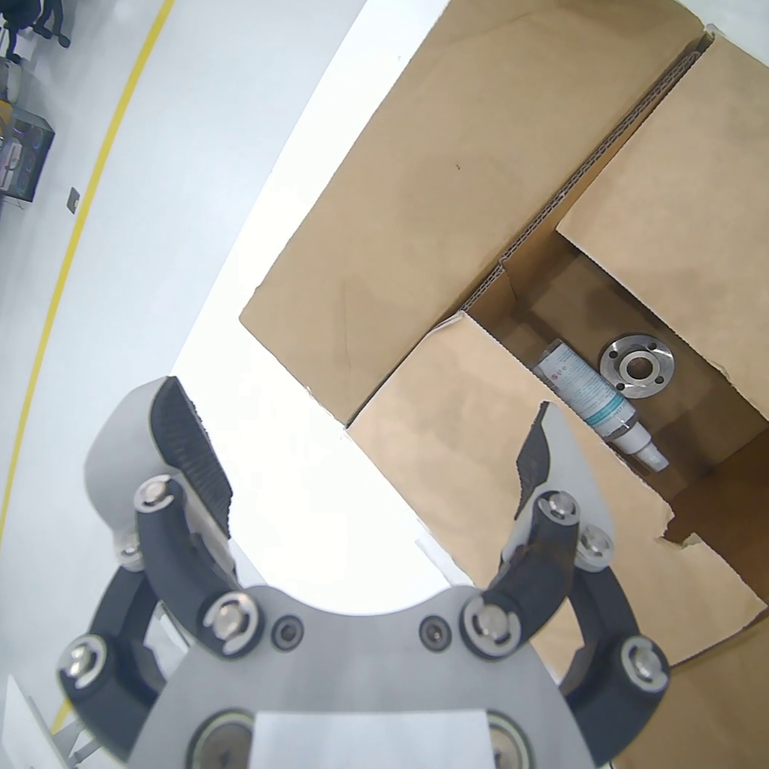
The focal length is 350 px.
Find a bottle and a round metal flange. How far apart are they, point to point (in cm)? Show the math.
Bottle: at (561, 369), depth: about 29.8 cm
Round metal flange: at (636, 364), depth: about 30.5 cm
Difference in the image plane: about 7.4 cm
Depth difference = 30.5 - 29.8 = 0.7 cm
Straight-line distance = sqrt(difference in the image plane^2 + depth difference^2) = sqrt(7.4^2 + 0.7^2) = 7.4 cm
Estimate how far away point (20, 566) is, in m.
2.414
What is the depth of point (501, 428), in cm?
20.8
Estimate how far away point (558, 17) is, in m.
0.169
